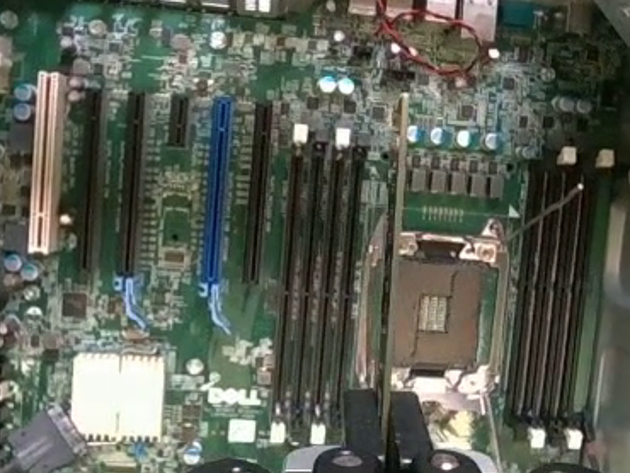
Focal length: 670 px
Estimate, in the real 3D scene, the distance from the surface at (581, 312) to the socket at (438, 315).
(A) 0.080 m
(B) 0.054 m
A
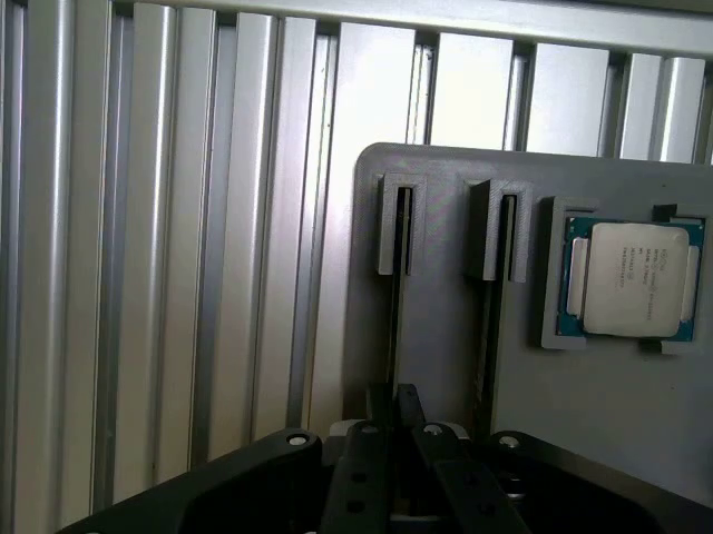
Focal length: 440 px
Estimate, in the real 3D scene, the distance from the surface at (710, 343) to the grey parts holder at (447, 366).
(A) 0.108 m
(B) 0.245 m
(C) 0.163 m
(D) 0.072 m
A
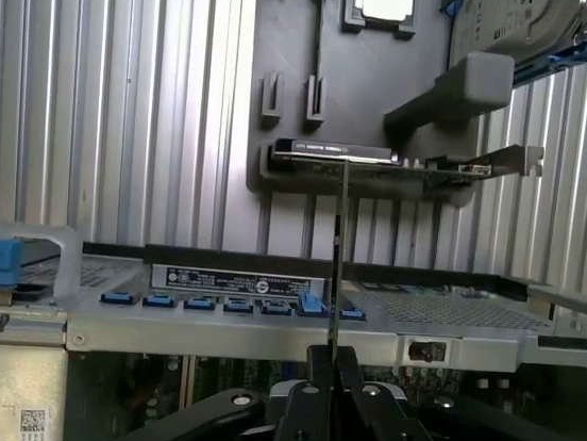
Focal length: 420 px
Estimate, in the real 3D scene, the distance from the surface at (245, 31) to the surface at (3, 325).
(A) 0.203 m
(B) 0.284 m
B
